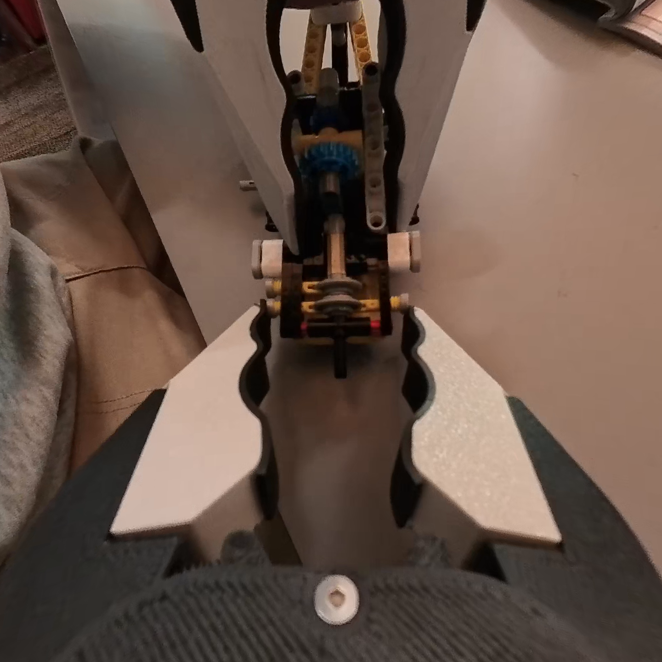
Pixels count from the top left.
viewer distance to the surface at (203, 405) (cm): 9
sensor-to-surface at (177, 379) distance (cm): 10
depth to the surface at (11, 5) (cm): 142
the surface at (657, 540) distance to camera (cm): 12
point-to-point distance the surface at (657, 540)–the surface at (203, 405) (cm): 16
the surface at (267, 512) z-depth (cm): 8
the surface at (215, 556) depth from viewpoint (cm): 7
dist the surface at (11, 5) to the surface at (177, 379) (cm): 211
